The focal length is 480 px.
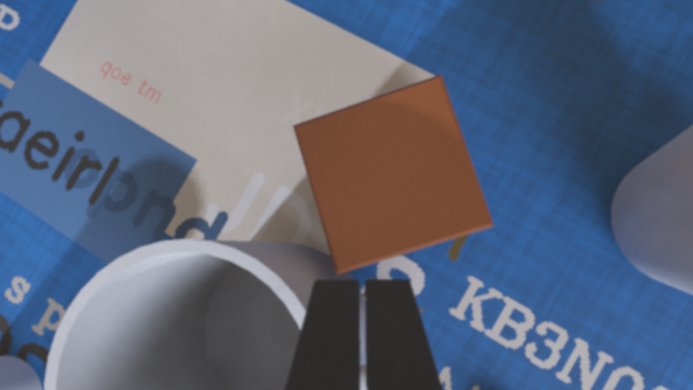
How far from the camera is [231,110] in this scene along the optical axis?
20.2 cm

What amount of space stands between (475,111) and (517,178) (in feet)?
0.099

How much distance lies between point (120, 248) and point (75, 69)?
0.083 m

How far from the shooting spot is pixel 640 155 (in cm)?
17.4

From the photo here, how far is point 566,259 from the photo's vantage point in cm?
17.4

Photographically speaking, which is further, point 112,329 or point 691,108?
point 691,108

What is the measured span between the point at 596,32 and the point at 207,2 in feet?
0.520

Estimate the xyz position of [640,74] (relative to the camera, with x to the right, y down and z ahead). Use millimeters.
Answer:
(109, -45, 177)

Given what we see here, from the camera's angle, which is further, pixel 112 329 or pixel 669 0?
pixel 669 0

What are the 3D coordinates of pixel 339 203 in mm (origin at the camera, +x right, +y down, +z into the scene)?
(-2, 3, 142)

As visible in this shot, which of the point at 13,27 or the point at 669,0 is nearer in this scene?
the point at 669,0

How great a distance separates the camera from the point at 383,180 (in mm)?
141

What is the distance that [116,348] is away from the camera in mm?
136

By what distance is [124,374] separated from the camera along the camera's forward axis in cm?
13.9

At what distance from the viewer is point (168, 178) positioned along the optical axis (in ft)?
0.667

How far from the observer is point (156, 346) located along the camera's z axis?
156mm

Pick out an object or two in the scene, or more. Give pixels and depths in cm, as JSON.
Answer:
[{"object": "block", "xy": [392, 175], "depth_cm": 14.0}, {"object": "mug", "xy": [188, 327], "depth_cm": 17.7}]

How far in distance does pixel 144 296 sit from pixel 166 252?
3.5cm
